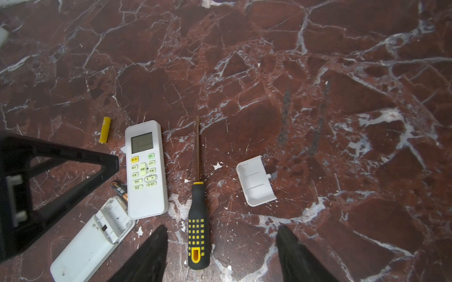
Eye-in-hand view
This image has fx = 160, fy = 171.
Prompt: In normalised coordinates running from -1 at the right edge to +1 at the left edge, is the yellow battery at (106, 124)'s horizontal coordinate negative or positive? Return JSON.
Response: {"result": "positive"}

Prompt: Pushing it away from the image centre, which direction does the yellow battery at (106, 124) go: right or left? Return JSON.
Response: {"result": "left"}

